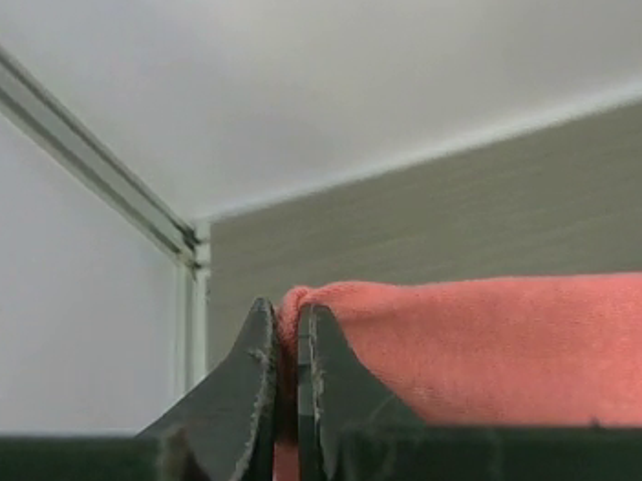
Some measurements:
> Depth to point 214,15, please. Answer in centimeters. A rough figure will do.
54 cm
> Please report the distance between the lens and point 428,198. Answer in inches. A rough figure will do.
27 in
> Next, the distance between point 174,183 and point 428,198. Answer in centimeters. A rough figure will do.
25 cm
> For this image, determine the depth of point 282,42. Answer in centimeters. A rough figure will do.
57 cm
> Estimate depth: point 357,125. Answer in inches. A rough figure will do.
26 in
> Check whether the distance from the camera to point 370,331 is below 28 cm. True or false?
True
